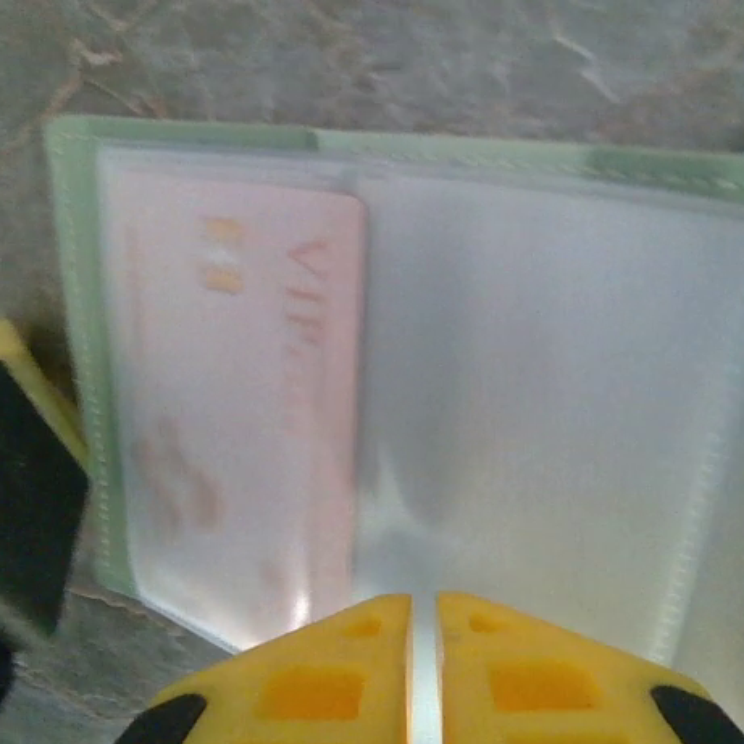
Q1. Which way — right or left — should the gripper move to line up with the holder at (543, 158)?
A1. Right.

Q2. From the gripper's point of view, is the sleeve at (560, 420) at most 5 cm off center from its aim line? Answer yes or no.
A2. Yes.

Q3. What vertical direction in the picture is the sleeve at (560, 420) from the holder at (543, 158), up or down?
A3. Down.

